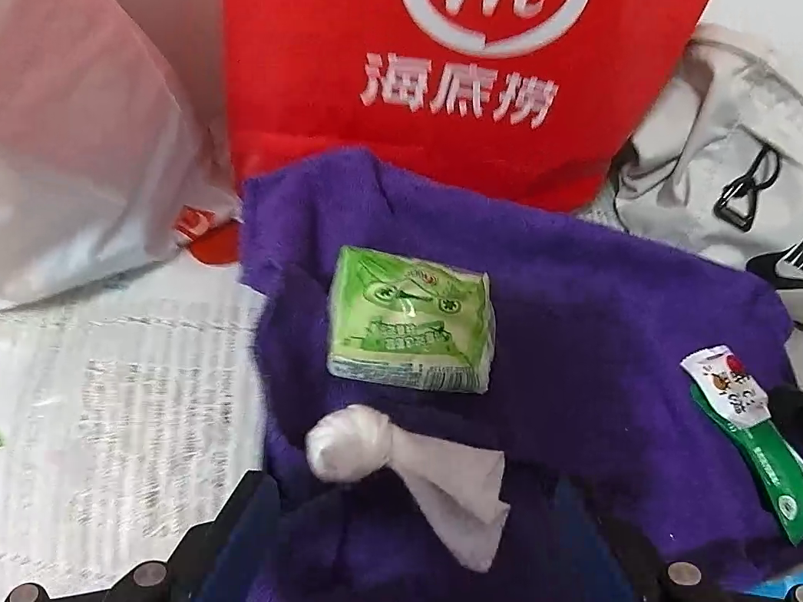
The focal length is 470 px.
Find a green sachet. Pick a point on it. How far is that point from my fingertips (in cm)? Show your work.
Where the fingertips would meet: at (416, 479), depth ≈ 13.1 cm
Green sachet: at (409, 324), depth ≈ 19.6 cm
Ahead = object depth - fingertip depth = 19.6 - 13.1 = 6.5 cm
Right of the fingertips ≈ -0.3 cm
Down from the fingertips ≈ -4.8 cm
Total distance = √(ahead² + right² + down²) = √(6.5² + (-0.3)² + (-4.8)²) = 8.1 cm
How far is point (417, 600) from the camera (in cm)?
16.3
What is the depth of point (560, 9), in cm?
16.1
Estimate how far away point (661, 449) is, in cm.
23.3
